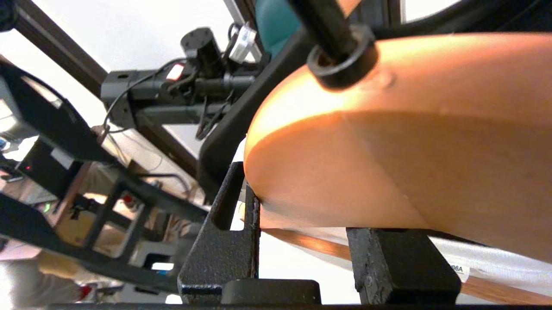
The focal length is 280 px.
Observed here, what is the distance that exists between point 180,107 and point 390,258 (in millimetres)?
485

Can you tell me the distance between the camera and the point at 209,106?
47.9 centimetres

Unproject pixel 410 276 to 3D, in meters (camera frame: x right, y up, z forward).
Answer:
(0.034, -0.032, 0.071)

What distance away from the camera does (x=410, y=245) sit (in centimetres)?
8.0

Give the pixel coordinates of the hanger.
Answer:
[410, 150]

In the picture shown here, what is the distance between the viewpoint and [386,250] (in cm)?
7.9

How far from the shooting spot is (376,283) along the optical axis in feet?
0.258

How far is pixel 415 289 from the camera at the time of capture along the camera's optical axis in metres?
0.068

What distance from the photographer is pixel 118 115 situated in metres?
0.511

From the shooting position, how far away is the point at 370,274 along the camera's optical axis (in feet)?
0.274

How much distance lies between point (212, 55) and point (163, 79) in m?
0.115

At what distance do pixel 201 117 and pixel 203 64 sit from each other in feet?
0.338

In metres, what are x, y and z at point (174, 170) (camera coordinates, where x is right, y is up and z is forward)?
(-0.607, -0.098, 1.628)

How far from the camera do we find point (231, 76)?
1.466ft
